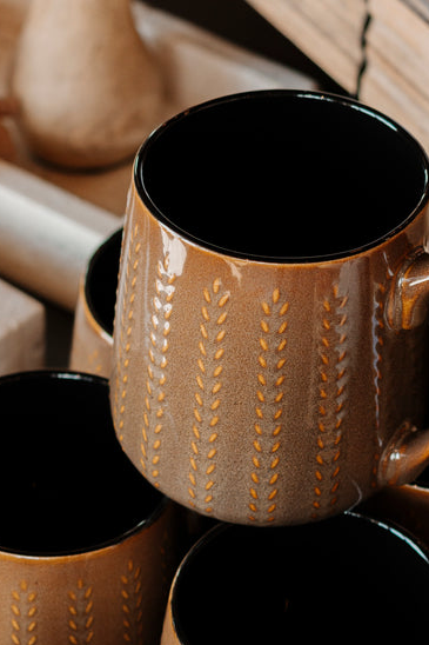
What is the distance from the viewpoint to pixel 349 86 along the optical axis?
60 cm

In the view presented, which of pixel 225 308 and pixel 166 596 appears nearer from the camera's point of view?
pixel 225 308

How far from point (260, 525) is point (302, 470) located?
0.08 feet

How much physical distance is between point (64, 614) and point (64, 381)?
0.10 metres

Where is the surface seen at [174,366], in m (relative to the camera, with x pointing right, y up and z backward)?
(-0.01, -0.01, -0.38)

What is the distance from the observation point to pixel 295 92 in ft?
1.41

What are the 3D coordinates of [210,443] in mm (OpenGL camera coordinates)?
(-1, -35, -383)

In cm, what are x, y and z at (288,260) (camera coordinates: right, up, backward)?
(2, 2, -35)

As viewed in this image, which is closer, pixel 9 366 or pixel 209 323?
pixel 209 323

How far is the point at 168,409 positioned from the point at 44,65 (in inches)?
16.6

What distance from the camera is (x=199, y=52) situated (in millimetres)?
811

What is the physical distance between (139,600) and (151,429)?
0.07 m

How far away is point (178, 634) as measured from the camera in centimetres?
39

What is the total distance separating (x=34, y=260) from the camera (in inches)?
27.1

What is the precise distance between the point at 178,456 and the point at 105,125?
16.1 inches

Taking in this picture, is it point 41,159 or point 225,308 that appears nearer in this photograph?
point 225,308

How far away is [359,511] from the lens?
1.46 ft

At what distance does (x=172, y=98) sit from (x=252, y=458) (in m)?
0.48

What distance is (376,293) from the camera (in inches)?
14.2

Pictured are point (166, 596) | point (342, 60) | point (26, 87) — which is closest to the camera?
point (166, 596)

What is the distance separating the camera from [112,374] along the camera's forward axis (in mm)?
415

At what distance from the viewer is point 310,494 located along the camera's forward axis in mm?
387

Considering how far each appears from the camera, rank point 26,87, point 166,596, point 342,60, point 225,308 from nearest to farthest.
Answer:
point 225,308, point 166,596, point 342,60, point 26,87
